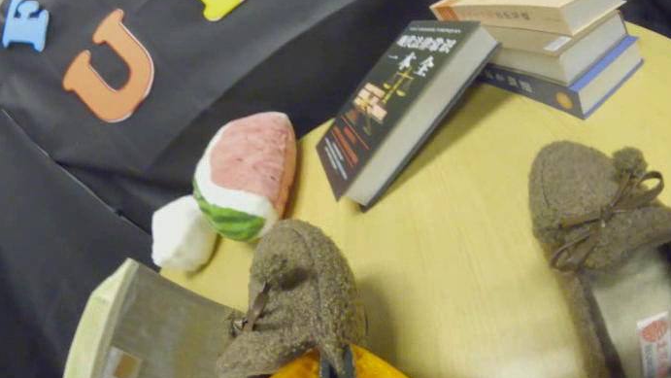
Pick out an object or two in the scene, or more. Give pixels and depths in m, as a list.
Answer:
- dark book (404,107): 0.313 m
- plush watermelon slice (247,175): 0.425 m
- wooden counter (457,262): 0.235 m
- storage box (147,369): 0.203 m
- white plush ball (183,235): 0.510 m

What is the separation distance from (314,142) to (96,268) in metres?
0.903

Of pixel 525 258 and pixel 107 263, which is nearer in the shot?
pixel 525 258

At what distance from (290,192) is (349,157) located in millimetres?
187

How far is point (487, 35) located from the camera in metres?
0.257

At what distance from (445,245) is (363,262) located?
90 mm

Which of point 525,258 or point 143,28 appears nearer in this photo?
point 525,258

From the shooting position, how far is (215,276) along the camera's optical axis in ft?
1.685

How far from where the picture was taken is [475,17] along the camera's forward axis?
0.304 metres

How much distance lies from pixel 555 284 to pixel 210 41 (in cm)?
79.1

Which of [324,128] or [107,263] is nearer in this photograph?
[324,128]

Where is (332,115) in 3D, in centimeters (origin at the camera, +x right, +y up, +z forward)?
(-0.8, 20.4, 73.7)

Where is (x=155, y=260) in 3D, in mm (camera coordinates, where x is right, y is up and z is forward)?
(-352, -153, 521)

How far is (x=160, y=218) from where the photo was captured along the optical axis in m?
0.530

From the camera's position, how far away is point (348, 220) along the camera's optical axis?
0.375m

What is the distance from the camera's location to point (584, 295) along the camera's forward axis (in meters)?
0.136

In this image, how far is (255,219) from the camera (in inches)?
15.68

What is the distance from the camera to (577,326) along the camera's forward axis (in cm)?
13.2
